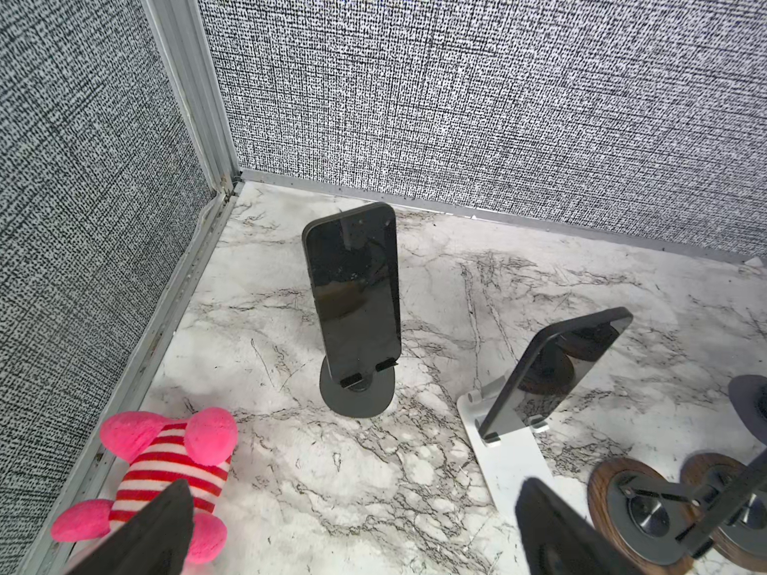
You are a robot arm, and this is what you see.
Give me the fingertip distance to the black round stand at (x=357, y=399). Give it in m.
0.267 meters.
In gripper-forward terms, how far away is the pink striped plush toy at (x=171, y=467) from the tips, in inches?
4.7 inches.
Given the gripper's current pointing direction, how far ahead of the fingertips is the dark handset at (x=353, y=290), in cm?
17.8 centimeters.
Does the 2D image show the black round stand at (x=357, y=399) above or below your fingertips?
Above.
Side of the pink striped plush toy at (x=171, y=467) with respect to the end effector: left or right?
Left.
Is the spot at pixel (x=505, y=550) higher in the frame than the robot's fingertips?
Nope.
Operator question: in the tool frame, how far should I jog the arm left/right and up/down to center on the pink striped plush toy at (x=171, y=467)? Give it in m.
0.138 meters left; 0.130 meters down.
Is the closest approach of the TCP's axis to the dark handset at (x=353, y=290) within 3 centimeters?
Yep.
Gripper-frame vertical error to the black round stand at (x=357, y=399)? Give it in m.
0.155 meters down.
